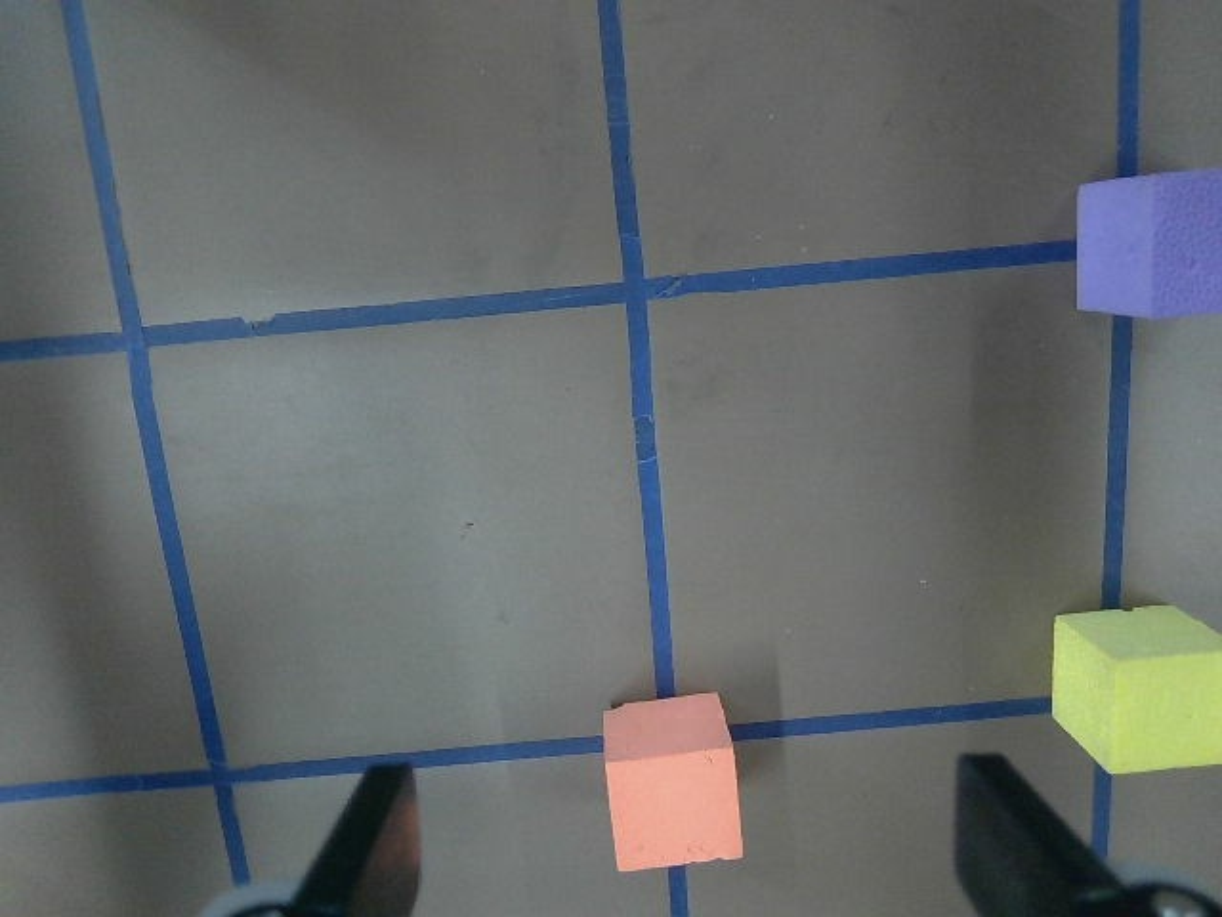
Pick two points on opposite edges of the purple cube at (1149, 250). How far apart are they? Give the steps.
Physical size: about 5.9 cm
Edge pixels: (1149, 174), (1149, 318)
Size in the image = 318 - 174 = 144 px
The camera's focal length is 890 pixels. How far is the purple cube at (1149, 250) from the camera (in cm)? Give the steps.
Depth = focal length * physical size / size in the image = 890 * 5.9 / 144 = 36.5 cm
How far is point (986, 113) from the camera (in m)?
0.413
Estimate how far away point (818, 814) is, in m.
0.492
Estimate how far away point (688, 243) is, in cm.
42.4
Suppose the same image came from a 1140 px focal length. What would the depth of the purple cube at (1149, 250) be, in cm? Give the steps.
Depth = focal length * physical size / size in the image = 1140 * 5.9 / 144 = 46.7 cm
